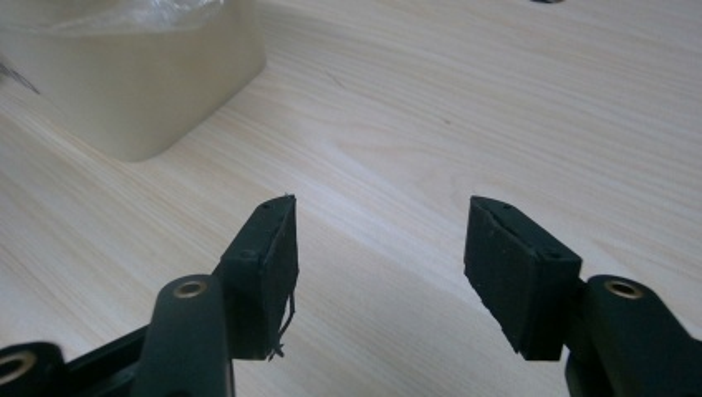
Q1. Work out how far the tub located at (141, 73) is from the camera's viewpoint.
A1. 0.194 meters

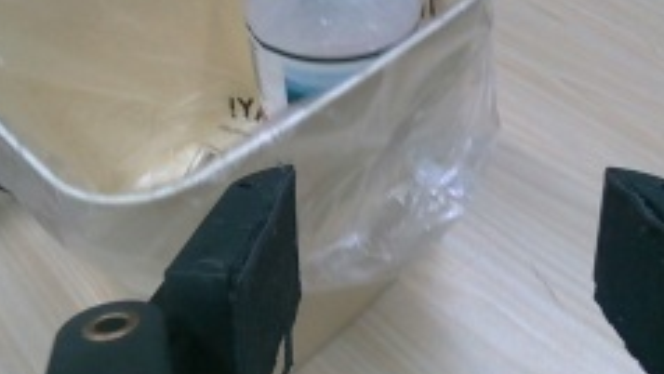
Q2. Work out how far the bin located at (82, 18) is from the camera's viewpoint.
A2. 0.268 meters

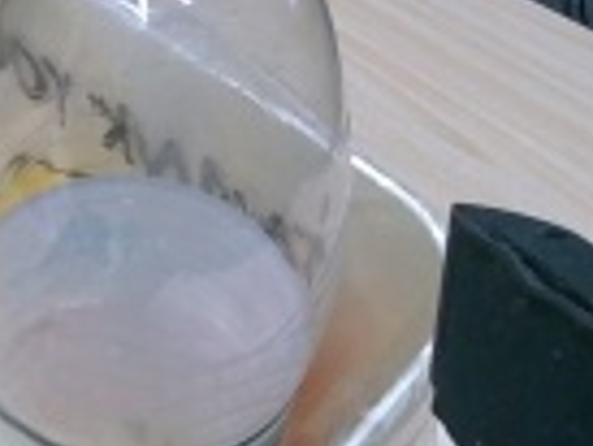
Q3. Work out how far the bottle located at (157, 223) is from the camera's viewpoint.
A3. 0.127 meters

